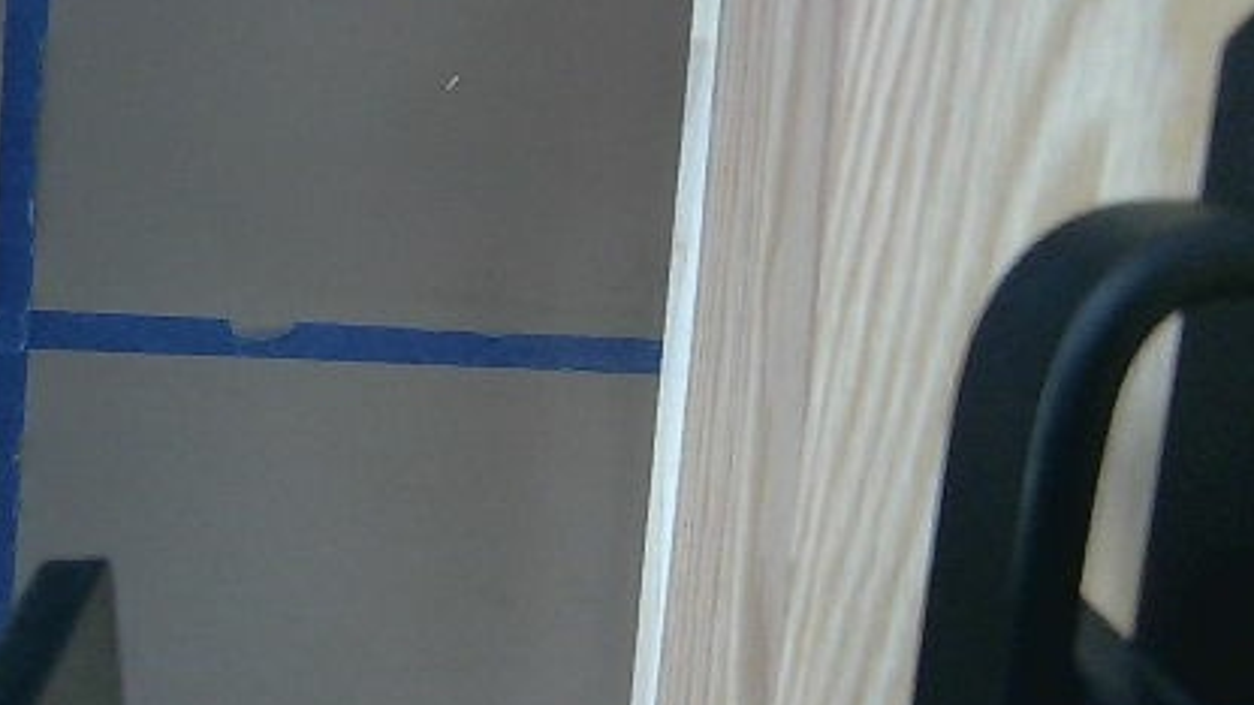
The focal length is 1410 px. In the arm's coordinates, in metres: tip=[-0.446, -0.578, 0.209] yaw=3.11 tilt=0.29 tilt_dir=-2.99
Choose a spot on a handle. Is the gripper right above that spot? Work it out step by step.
Handle: pixel (1014, 564)
Where the gripper would land: (274, 294)
Gap right in the picture ≈ 0.032 m
Gap up in the picture ≈ 0.016 m, after correcting for the viewing angle (in raw pixels, the point is below the landing spot)
Picture right, in the arm's axes = (cos(yaw), sin(yaw)) = (cos(3.11), sin(3.11)) = (-1.000, 0.032)
Picture up, in the arm's axes = (-sin(yaw), cos(yaw)) = (-0.032, -1.000)
Move = gap right * picture right + gap up * picture up = 0.032 * (-1.000, 0.032) + 0.016 * (-0.032, -1.000) = (-0.033, -0.015) m
New position = tip + move = (-0.446, -0.578) + (-0.033, -0.015) = (-0.479, -0.593) m
Length of the move = sqrt((-0.033)^2 + (-0.015)^2) = 0.036 m
Lined up (within 0.02 m)? 0.036 >= 0.02, so no
